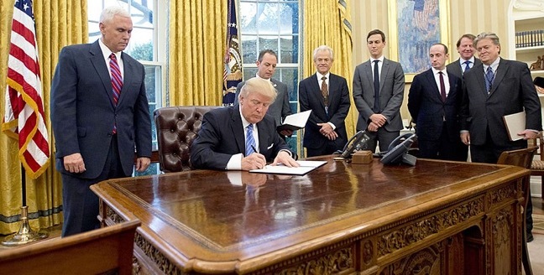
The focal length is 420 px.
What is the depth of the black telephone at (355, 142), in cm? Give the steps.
Edges: (366, 131), (340, 157)
Physical size across the line of sight ≈ 23.7 cm
Size in pixels = √((366 - 340)² + (157 - 131)²) = 37 px
Distance from the camera = focal length × physical size / size in pixels = 420 × 23.7 / 37 = 269.0 cm
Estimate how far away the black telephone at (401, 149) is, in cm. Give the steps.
Edges: (380, 159), (415, 159)
Physical size across the line of sight ≈ 20.0 cm
Size in pixels = 415 - 380 = 35 px
Distance from the camera = focal length × physical size / size in pixels = 420 × 20.0 / 35 = 240.0 cm
